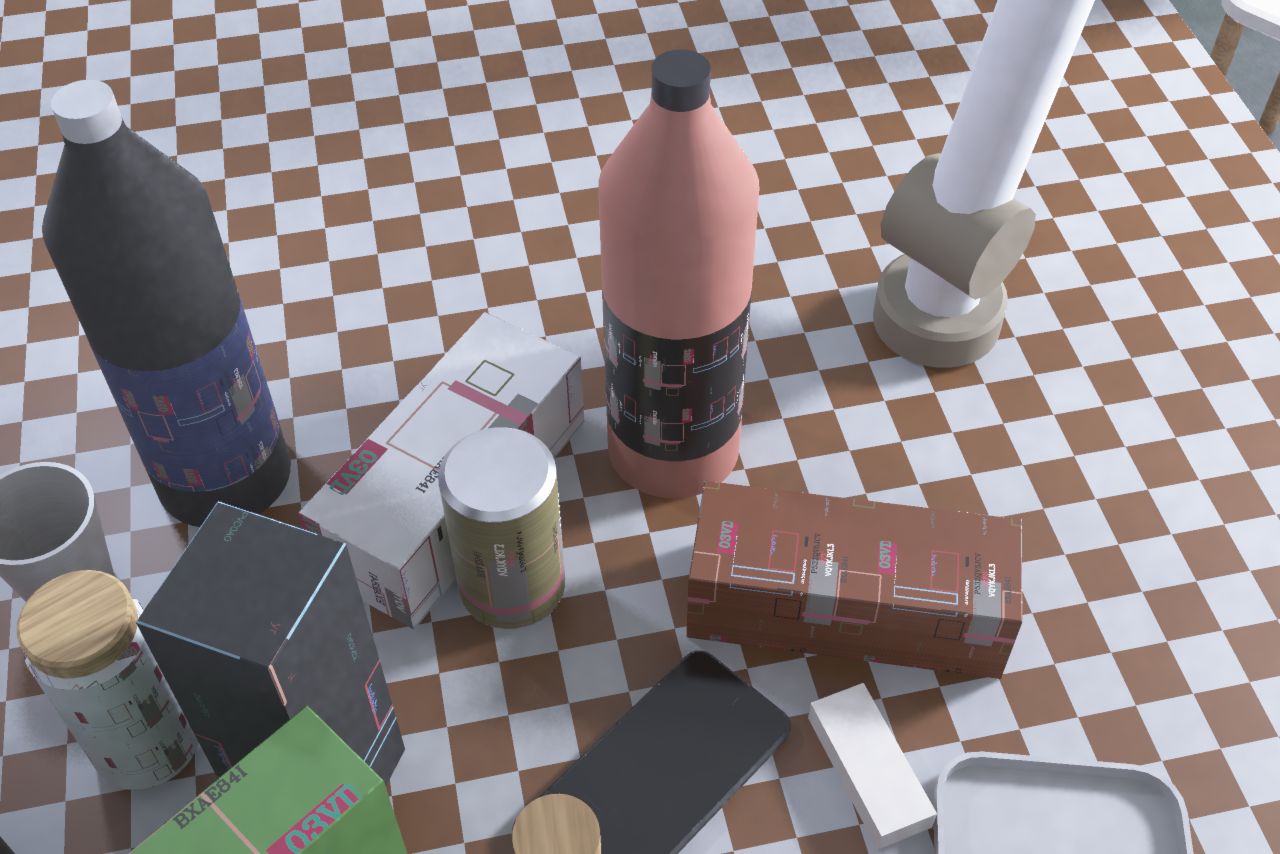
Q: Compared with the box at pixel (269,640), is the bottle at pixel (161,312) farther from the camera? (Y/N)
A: Y
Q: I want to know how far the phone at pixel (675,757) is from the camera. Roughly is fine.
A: 33 in
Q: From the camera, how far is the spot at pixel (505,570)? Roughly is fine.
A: 33 in
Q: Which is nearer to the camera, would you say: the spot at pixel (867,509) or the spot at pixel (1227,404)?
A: the spot at pixel (867,509)
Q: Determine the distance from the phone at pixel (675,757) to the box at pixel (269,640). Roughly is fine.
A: 11 in
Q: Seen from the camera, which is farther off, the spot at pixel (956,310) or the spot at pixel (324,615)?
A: the spot at pixel (956,310)
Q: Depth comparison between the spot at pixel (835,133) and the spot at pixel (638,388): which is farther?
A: the spot at pixel (835,133)
